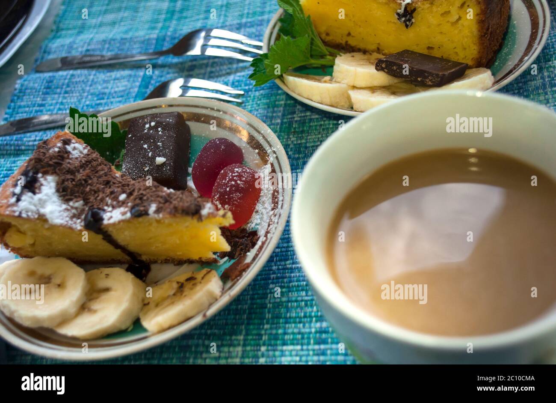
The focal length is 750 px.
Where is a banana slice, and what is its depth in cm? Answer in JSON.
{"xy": [106, 305], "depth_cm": 34.6}
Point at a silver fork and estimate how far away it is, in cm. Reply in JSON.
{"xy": [177, 50], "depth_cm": 48.4}
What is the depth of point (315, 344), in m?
0.336
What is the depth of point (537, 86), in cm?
39.6
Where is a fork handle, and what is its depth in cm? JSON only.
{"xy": [94, 60], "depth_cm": 49.5}
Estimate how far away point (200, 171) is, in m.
0.397
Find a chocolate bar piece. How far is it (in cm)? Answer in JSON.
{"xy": [421, 68], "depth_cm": 38.4}
